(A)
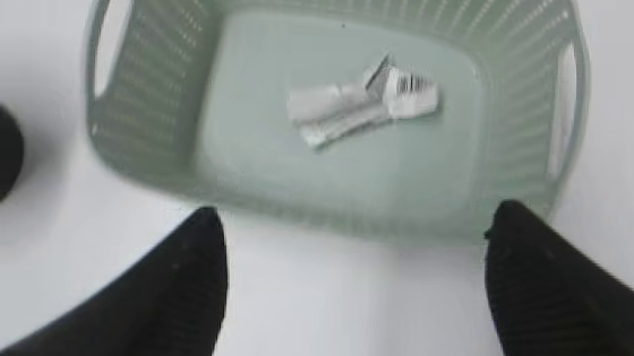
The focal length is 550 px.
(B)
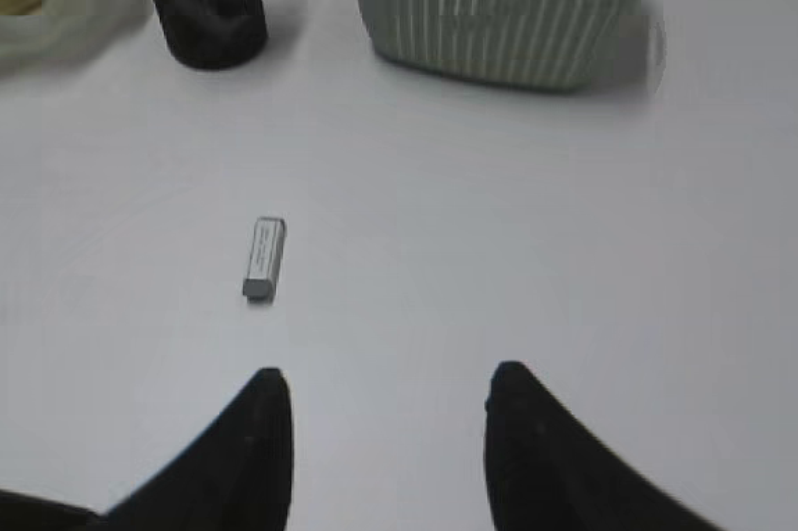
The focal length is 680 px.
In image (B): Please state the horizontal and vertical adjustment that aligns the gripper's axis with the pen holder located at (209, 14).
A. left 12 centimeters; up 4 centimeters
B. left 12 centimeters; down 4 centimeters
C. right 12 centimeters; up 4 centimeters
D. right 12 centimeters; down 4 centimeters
A. left 12 centimeters; up 4 centimeters
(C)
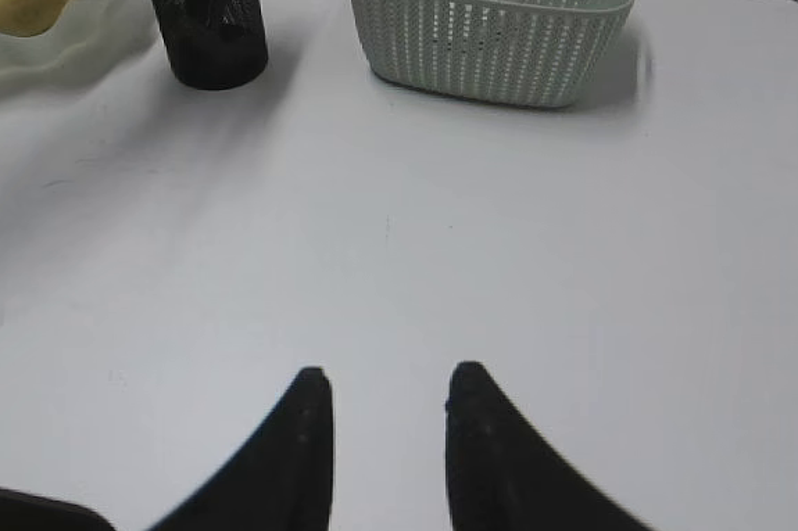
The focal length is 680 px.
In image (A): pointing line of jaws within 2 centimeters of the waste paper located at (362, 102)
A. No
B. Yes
A. No
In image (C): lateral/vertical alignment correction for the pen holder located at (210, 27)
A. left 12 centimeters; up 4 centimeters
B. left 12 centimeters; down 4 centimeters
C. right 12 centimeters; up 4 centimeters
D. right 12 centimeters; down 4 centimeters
A. left 12 centimeters; up 4 centimeters
